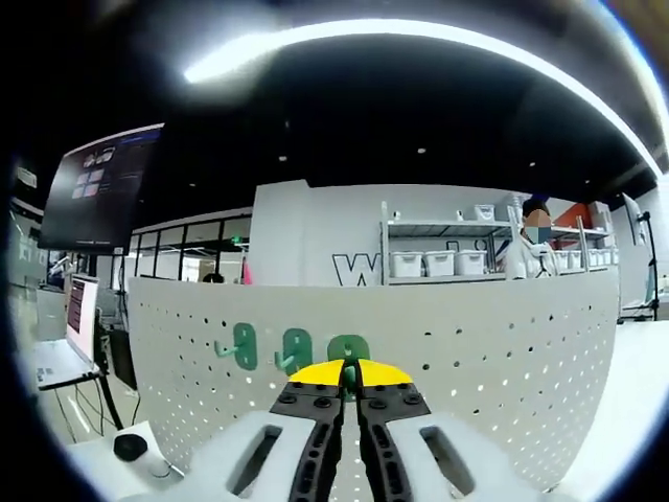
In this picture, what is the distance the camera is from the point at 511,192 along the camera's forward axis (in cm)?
235.5

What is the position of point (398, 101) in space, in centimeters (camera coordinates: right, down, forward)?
(49.3, -149.6, 171.1)

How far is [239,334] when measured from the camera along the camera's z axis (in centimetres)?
17.4

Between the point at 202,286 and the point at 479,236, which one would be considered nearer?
the point at 202,286

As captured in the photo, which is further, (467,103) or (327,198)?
(327,198)

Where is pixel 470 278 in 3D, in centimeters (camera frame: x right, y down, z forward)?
(126.0, 22.4, 200.7)

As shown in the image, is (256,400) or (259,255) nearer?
(256,400)

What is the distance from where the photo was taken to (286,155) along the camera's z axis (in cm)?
246.0

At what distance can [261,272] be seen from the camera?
270.2 centimetres

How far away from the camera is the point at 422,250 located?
2690 mm

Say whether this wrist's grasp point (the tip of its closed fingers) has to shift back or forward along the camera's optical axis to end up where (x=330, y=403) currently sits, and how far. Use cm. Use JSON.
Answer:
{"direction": "back", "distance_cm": 6.3}

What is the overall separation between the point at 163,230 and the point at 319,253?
3953mm

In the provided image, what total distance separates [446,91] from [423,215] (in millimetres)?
1600

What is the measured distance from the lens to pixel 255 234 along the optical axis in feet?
9.209

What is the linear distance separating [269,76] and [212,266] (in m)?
3.220

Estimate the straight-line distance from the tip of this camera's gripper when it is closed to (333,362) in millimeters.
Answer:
33

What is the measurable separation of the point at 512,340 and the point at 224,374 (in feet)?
0.876

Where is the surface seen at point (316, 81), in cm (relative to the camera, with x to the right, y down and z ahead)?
(-28.6, -159.4, 152.0)

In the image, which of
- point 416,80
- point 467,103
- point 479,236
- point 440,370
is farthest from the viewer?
point 479,236

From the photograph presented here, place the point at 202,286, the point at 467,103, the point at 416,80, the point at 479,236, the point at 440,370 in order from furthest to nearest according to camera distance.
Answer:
the point at 479,236
the point at 467,103
the point at 416,80
the point at 202,286
the point at 440,370

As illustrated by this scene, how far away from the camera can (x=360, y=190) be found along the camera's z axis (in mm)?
2894

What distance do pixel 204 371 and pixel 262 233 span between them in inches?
111.86

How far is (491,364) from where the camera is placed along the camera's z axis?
13.8cm

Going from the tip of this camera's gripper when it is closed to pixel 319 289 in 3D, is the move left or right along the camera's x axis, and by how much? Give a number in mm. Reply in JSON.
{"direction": "left", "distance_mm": 33}

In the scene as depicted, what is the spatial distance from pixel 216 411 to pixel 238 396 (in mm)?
49

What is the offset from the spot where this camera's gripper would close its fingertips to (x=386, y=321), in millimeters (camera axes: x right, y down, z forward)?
(17, -7, 31)

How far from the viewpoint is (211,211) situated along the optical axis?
11.606ft
